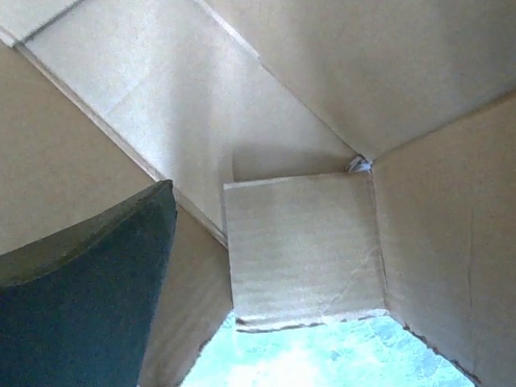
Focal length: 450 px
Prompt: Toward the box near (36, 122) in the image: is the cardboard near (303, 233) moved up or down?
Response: Up

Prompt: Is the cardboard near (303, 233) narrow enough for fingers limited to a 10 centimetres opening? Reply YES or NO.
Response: YES

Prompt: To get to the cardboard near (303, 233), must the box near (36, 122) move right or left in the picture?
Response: Right

